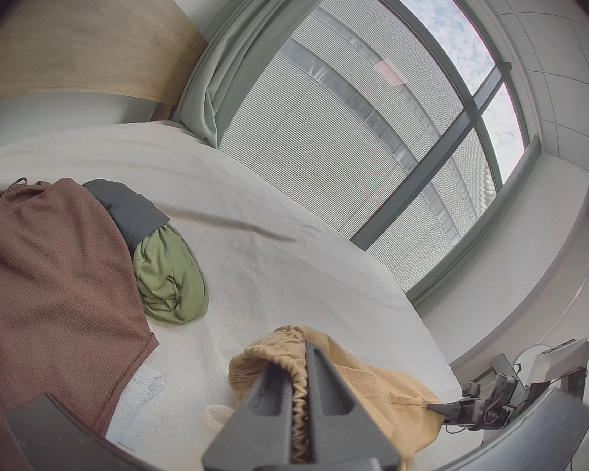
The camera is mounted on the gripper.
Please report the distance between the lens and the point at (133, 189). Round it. Around 29 cm.
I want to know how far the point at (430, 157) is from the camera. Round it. Around 122 cm.
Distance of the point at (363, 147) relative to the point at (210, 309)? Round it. Around 131 cm.
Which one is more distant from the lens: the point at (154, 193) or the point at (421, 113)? The point at (421, 113).
